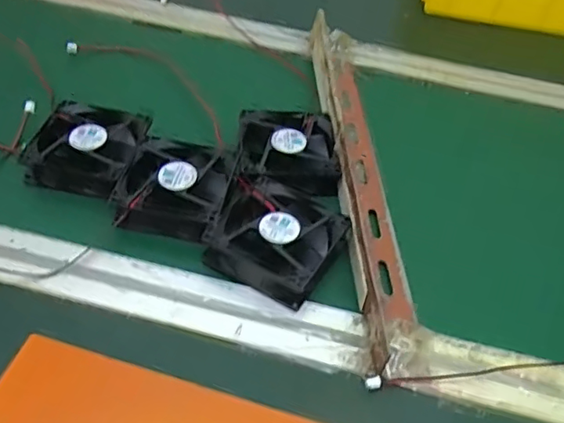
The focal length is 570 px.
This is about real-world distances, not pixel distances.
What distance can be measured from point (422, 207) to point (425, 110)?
10.1 cm

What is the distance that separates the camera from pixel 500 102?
587 mm

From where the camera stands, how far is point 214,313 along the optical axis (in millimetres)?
377

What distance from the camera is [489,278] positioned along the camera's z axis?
21.61 inches

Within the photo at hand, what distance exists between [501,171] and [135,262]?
36.7cm

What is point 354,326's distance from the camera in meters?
0.381

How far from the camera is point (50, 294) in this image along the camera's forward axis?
0.375 metres

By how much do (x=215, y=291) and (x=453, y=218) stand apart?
278 mm

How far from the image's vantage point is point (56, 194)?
43.9 centimetres

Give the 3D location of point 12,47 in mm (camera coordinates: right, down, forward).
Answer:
(-259, -157, 550)

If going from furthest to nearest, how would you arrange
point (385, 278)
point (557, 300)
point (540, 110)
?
point (540, 110), point (557, 300), point (385, 278)

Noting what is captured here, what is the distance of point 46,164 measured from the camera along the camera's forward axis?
435 mm

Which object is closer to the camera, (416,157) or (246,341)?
(246,341)

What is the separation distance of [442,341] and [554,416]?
0.254 feet

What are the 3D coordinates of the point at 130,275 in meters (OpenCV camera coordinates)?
(-0.103, 0.043, 0.390)

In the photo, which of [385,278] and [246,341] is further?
[385,278]

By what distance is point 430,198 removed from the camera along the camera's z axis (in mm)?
566

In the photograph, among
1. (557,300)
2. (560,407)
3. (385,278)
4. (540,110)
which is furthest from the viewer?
(540,110)

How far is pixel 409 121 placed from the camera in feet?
1.889

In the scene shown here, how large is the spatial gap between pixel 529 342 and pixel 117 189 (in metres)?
0.390

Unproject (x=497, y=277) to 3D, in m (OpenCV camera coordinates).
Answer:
(0.206, 0.063, 0.547)

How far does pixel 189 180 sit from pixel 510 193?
0.319m
